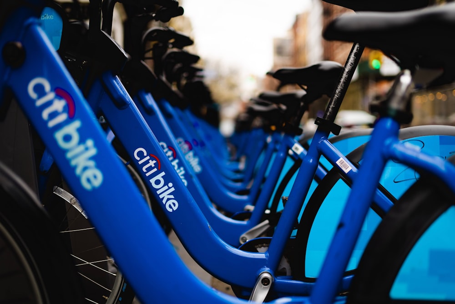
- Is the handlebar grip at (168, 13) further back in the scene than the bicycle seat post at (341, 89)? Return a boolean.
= True
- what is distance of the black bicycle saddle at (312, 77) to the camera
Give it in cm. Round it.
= 179
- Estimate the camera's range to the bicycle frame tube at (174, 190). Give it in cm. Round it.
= 157
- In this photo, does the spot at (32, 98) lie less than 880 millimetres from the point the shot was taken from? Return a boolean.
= False
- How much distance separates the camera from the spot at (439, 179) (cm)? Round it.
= 112
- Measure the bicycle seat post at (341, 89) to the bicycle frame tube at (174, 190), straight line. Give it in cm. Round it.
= 51
